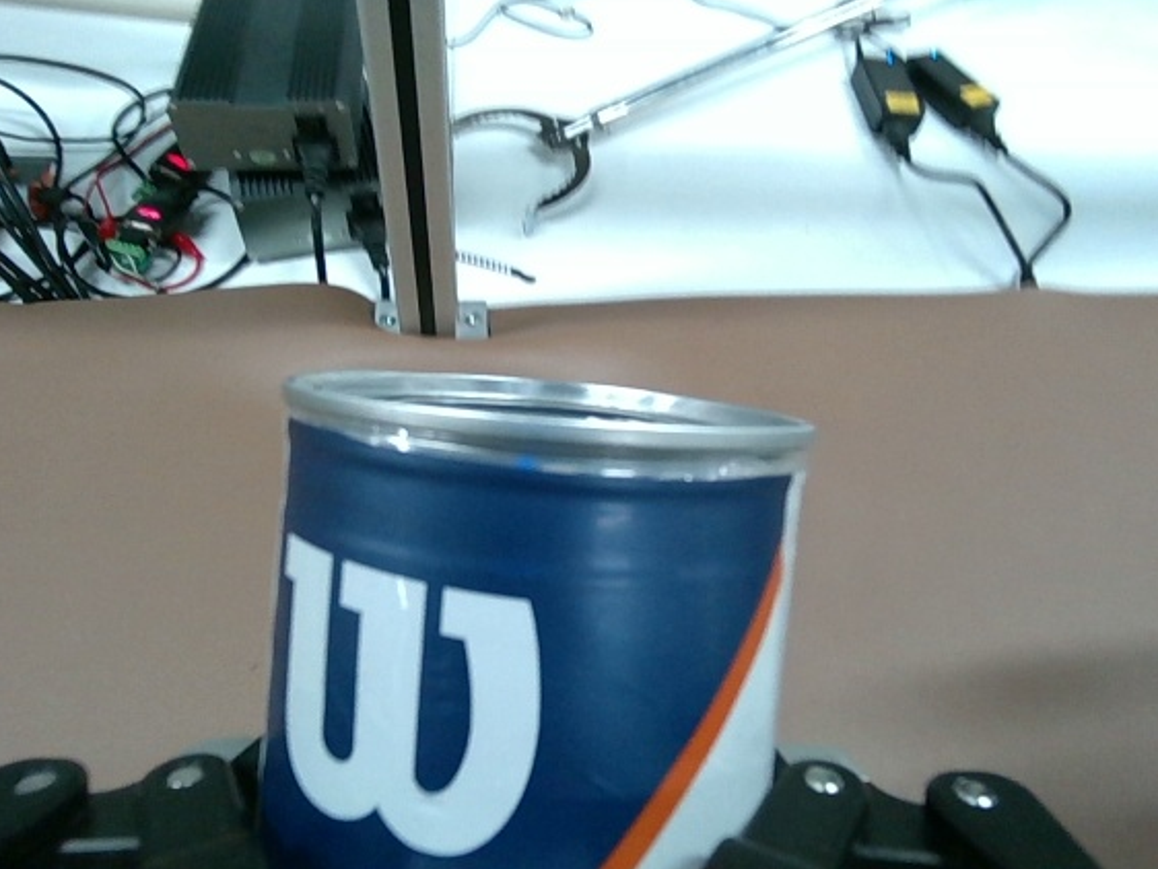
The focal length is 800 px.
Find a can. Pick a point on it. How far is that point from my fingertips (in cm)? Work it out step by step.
Where the fingertips would meet: at (531, 720), depth ~ 16.4 cm
Can: at (536, 573), depth ~ 8.4 cm
Ahead = object depth - fingertip depth = 8.4 - 16.4 = -8.0 cm
Right of the fingertips ~ 0.6 cm
Down from the fingertips ~ -4.6 cm
Total distance = sqrt(ahead**2 + right**2 + down**2) = sqrt((-8.0)**2 + 0.6**2 + (-4.6)**2) = 9.2 cm
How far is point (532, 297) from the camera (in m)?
0.603
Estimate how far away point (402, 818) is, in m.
0.087
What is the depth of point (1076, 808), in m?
0.410
